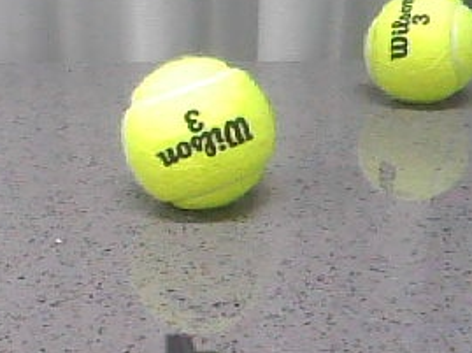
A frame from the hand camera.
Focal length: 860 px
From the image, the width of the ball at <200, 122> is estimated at 6.5 centimetres.
